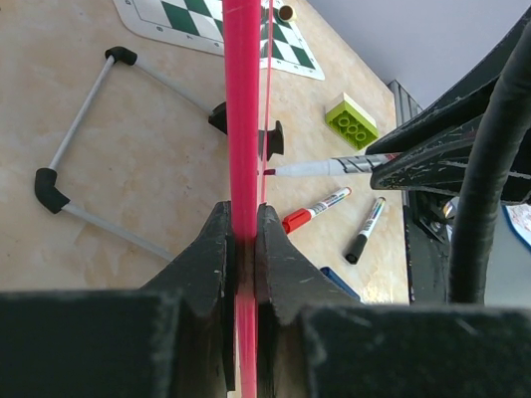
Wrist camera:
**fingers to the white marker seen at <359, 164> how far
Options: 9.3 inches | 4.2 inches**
4.2 inches

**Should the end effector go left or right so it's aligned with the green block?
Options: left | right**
right

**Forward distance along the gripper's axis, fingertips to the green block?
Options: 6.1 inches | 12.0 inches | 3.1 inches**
12.0 inches

